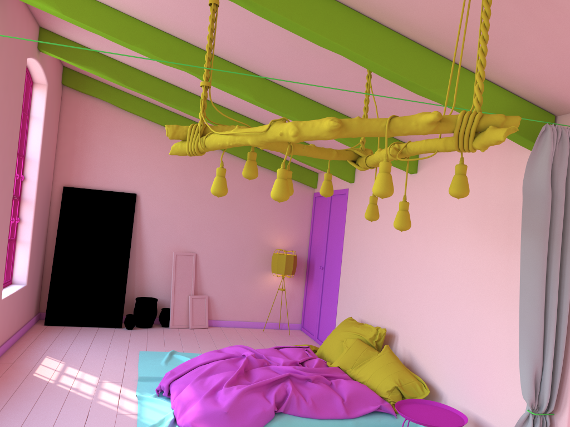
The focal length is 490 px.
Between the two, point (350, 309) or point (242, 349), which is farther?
point (350, 309)

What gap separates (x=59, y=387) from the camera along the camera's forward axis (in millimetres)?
5124

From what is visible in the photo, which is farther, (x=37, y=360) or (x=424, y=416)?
(x=37, y=360)

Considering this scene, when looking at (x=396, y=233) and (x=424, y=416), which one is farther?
(x=396, y=233)

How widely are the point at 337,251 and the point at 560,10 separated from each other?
5.53 meters

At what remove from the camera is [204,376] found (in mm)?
4949

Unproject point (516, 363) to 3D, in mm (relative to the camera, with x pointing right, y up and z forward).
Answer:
(1830, -1139, 3896)

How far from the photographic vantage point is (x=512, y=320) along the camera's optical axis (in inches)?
157

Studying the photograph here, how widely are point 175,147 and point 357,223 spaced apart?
4.47 metres

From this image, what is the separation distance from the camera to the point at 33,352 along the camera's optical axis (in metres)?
6.22

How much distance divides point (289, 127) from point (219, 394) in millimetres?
2971

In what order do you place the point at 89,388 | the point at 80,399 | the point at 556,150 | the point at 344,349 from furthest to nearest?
the point at 344,349
the point at 89,388
the point at 80,399
the point at 556,150

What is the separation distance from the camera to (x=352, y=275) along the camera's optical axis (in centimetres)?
715

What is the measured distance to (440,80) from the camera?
3473 mm

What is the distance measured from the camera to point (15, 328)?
21.8 ft

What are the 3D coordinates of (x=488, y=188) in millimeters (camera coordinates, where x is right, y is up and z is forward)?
(1828, 274, 4435)

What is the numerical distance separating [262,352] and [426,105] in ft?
10.9

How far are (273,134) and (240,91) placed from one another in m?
2.75

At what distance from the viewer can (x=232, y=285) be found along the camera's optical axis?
29.1 ft

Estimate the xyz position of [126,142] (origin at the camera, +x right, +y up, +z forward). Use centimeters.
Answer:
(-269, 130, 835)

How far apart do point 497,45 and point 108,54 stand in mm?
5007

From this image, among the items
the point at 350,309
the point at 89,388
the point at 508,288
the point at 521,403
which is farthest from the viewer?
the point at 350,309

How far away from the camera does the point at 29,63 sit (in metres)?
6.49
